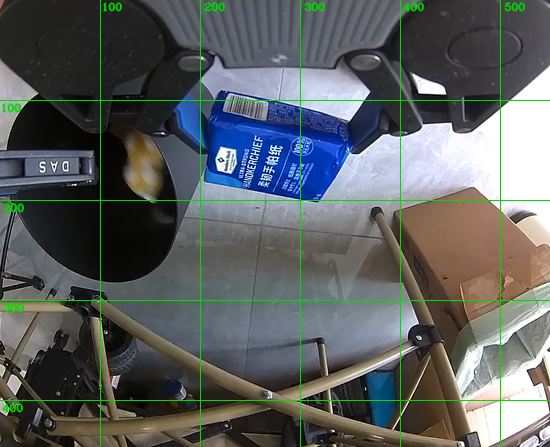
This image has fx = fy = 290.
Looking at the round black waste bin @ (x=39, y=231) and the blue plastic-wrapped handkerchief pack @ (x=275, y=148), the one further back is the round black waste bin.
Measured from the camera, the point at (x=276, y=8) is 4.4 centimetres away.
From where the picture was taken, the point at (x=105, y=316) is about 25.4 centimetres away.
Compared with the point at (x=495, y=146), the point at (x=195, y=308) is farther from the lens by 23.3 centimetres.
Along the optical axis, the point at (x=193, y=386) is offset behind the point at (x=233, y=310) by 23.8 centimetres.
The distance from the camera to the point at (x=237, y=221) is 57.4 centimetres.
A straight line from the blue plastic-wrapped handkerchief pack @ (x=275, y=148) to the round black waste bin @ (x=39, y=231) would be 31.2 centimetres long.
